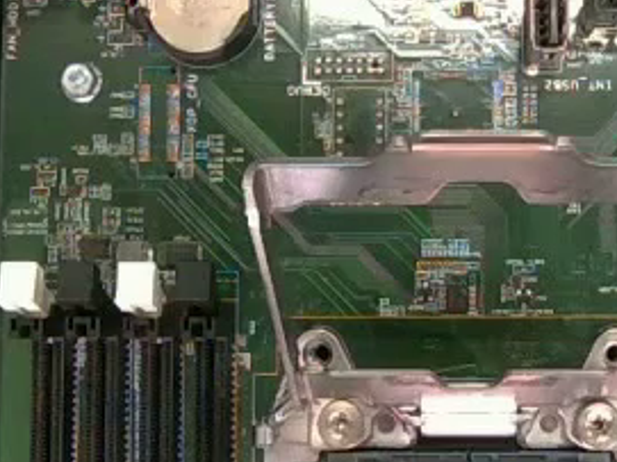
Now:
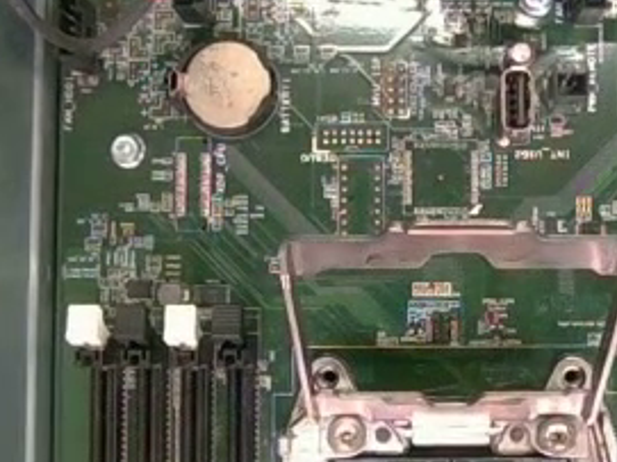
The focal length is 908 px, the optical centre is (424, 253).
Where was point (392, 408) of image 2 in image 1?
[397, 390]
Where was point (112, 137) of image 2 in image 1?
[63, 67]
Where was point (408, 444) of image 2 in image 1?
[416, 435]
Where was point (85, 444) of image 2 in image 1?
[28, 434]
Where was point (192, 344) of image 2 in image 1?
[151, 310]
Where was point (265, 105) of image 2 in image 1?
[243, 25]
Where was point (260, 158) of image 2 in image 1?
[240, 90]
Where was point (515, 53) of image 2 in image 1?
out of view
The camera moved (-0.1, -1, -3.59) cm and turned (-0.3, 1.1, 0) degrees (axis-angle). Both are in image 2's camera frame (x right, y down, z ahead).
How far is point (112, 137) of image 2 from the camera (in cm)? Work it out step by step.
Match in image 1: (63, 67)
Lens distortion: small
Without the rotation = (63, 67) rotated by (0.3, -1.1, 0) degrees = (42, 61)
Shift in y = 61 - 137 = -76 px
Pixels from centre = 61 - 253 = -192 px
Depth = (focal length * move down - pixels from centre * move ahead) / shift = (908 * (-1) - (-192) * (-3.59)) / (-76) = (-908 - 689.28) / (-76) = -1597.28 / (-76) = 21.0 cm
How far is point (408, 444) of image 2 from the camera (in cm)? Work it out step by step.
Match in image 1: (416, 435)
Lens distortion: small
Without the rotation = (416, 435) rotated by (0.3, -1.1, 0) degrees = (399, 430)
Shift in y = 430 - 444 = -14 px
Pixels from centre = 430 - 253 = 177 px
Depth = (focal length * move down - pixels from centre * move ahead) / shift = (908 * (-1) - 177 * (-3.59)) / (-14) = (-908 - (-635.43)) / (-14) = -272.57 / (-14) = 19.5 cm
